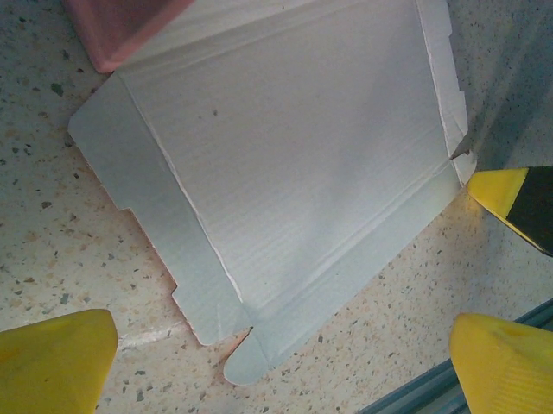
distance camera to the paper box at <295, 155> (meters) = 0.172
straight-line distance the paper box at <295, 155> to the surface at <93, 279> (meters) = 0.106
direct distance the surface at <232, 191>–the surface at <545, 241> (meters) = 0.198
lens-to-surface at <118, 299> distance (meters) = 0.132
